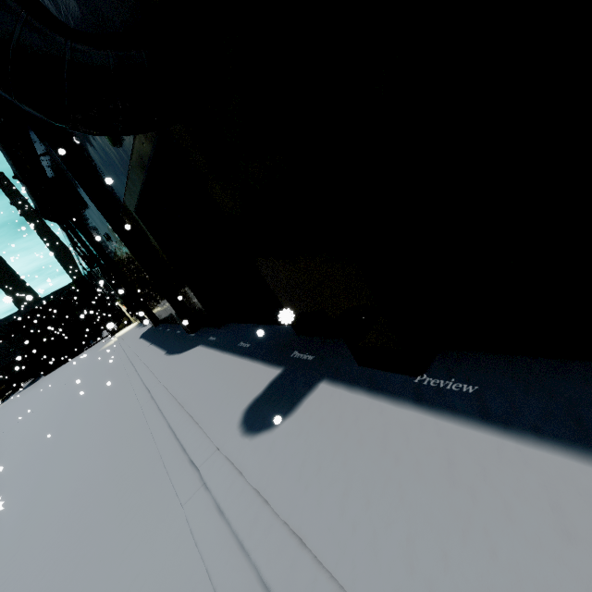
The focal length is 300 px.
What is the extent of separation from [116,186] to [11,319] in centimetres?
6264

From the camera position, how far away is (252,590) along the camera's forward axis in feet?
8.04

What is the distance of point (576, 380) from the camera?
7.68 feet

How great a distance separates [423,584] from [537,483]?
966mm

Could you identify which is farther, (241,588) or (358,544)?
(241,588)

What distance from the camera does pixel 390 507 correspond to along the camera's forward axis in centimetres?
227

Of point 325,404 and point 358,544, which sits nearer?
point 358,544

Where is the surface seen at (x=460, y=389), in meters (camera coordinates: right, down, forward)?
(1.58, 0.90, 2.84)

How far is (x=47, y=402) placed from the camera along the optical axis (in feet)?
59.1

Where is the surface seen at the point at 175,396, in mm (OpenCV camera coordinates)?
(-2753, 2289, 6750)

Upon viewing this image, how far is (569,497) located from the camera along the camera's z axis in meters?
1.78

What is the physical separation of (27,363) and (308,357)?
51796 mm

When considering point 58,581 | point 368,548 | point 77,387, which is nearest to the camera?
point 368,548

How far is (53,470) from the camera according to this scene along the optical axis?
7.59 m

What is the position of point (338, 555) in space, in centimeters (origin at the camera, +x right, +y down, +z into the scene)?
(31, 190, 216)

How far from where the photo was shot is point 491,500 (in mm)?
1968

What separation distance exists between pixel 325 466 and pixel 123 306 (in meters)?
35.1

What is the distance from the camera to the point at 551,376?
97.7 inches

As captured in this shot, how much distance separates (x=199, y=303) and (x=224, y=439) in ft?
21.6

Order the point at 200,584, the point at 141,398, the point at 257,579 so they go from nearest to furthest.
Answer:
the point at 257,579
the point at 200,584
the point at 141,398

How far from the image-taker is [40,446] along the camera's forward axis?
10281mm

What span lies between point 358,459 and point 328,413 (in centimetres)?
80

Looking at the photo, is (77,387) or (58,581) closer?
(58,581)
